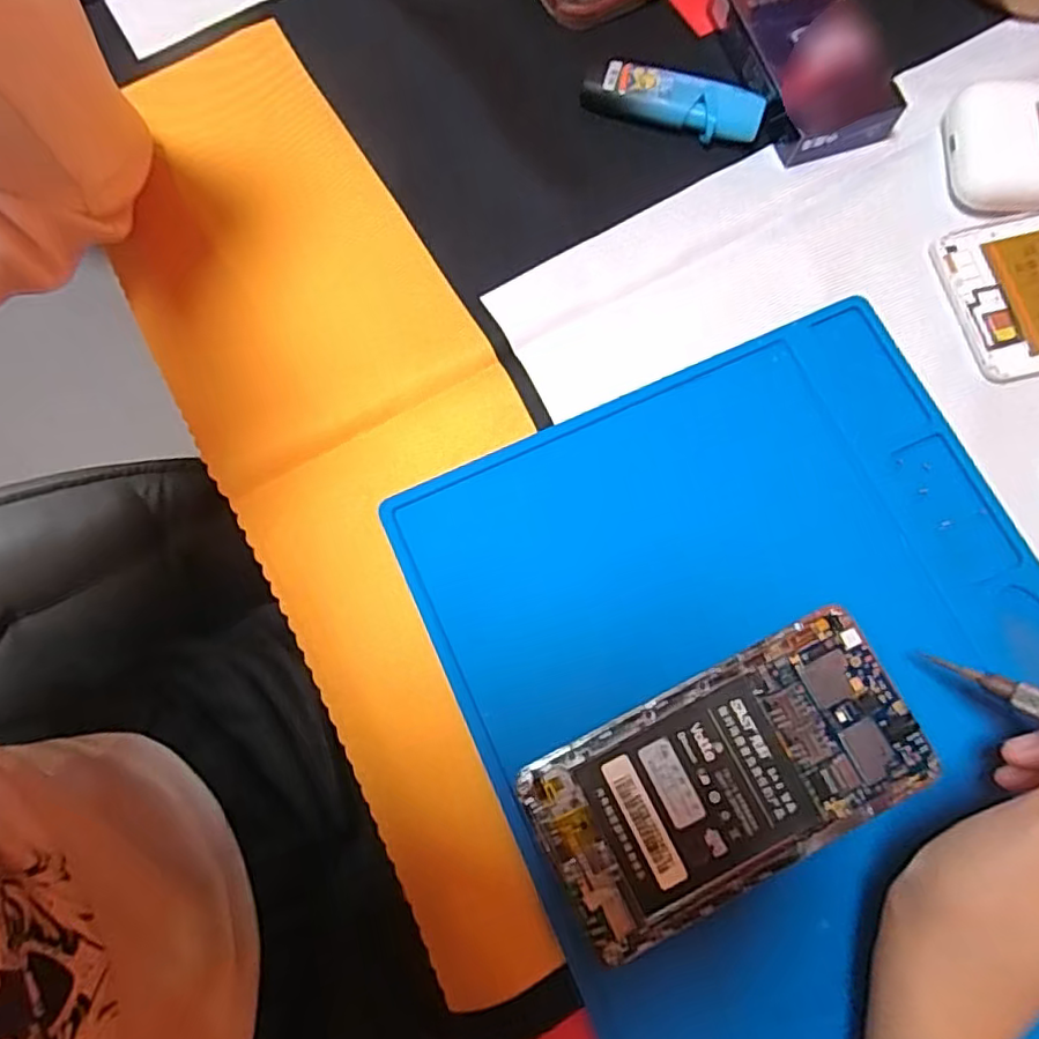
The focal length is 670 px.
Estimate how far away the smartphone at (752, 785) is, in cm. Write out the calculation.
Edges: (557, 876), (892, 680)
Actual size across the view: about 14.1 cm
Apparent size = sqrt((892 - 557)^2 + (876 - 680)^2) = 388 px
Depth = focal length * actual size / apparent size = 670 * 14.1 / 388 = 24.3 cm
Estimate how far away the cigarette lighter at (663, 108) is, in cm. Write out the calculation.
Edges: (584, 82), (761, 130)
Actual size across the view: about 8.5 cm
Apparent size = sqrt((761 - 584)^2 + (130 - 82)^2) = 183 px
Depth = focal length * actual size / apparent size = 670 * 8.5 / 183 = 31.1 cm
